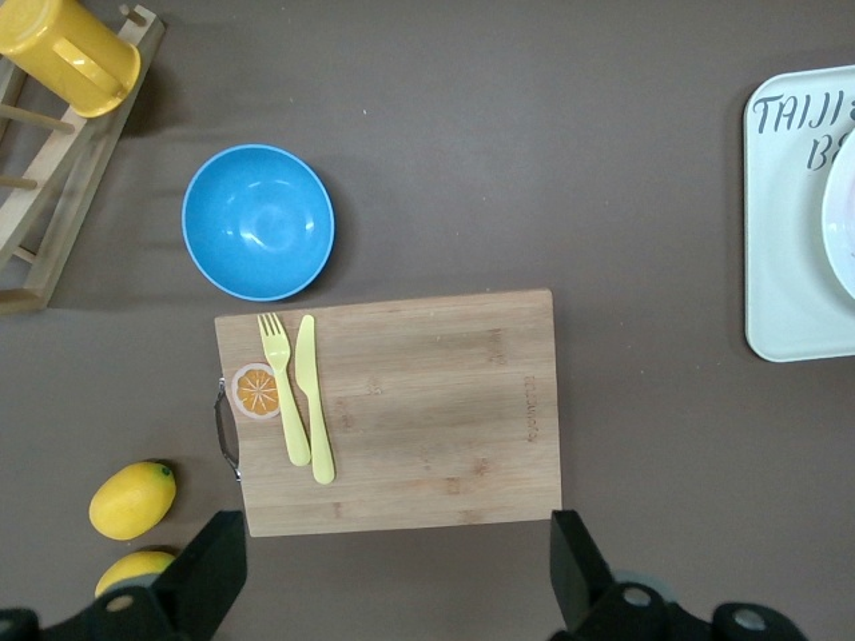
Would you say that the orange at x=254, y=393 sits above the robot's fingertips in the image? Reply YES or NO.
YES
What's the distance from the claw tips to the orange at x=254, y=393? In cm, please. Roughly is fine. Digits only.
39
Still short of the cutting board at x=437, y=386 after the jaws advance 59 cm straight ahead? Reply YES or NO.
NO
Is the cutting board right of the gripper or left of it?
right
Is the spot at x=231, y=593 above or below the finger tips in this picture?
below
